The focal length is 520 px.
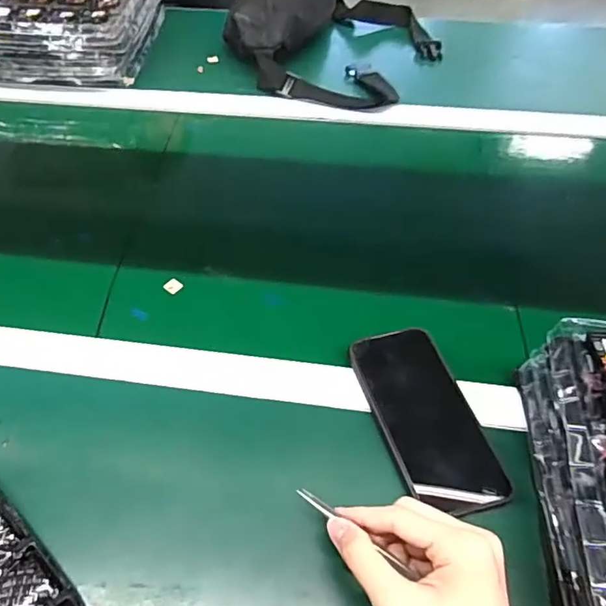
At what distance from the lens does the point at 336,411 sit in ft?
1.486

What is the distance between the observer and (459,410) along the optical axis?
45.6 centimetres

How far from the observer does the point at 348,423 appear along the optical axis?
44.9 cm

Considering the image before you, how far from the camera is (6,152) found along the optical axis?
1152mm

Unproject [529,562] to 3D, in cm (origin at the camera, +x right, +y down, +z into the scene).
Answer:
(16.1, 19.3, 41.2)

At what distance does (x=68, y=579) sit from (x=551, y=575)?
340 millimetres

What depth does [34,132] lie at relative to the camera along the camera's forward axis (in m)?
0.804

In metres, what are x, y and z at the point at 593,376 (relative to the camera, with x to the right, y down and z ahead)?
(0.203, 0.055, 0.415)

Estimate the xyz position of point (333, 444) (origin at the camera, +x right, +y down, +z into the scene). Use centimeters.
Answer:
(2.0, 11.8, 43.6)

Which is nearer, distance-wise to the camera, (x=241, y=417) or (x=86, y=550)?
(x=86, y=550)

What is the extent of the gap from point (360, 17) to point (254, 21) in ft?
0.771

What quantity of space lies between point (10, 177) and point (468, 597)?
1286mm

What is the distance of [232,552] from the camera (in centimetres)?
37.5

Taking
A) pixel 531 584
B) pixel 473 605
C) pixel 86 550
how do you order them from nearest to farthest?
pixel 473 605 → pixel 86 550 → pixel 531 584

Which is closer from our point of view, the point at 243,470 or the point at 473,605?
the point at 473,605

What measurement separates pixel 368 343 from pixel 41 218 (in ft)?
3.656

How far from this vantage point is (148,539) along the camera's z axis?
37.1 cm

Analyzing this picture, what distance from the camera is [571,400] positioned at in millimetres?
402

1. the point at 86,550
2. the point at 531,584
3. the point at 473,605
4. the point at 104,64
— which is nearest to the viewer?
the point at 473,605

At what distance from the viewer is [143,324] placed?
0.504 meters

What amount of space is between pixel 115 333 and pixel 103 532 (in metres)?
0.193

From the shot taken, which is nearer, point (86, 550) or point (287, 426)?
point (86, 550)

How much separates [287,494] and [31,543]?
7.68 inches
